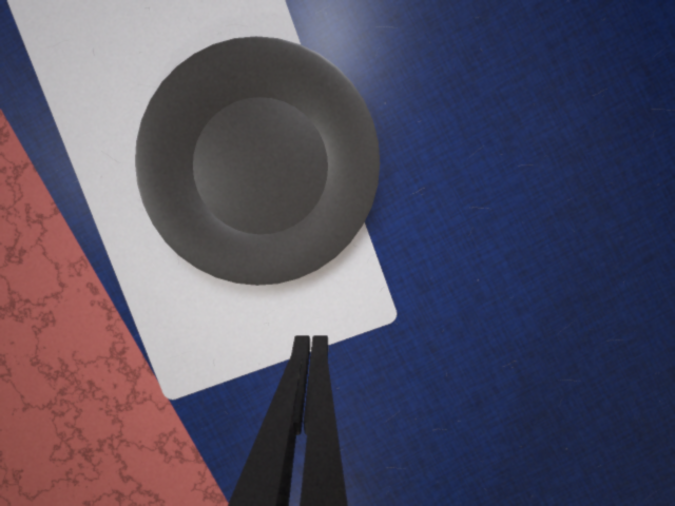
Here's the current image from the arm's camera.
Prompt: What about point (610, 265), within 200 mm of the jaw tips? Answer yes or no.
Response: no

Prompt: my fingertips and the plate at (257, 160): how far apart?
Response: About 21.6 cm.

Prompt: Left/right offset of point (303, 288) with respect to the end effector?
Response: Roughly 2.4 cm left for point (303, 288).

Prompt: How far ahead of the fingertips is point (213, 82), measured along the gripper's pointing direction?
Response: Close to 21.9 cm.

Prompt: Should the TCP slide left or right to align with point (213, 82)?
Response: It's left for point (213, 82).

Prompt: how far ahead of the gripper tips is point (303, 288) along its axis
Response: About 14.7 cm, forward only.

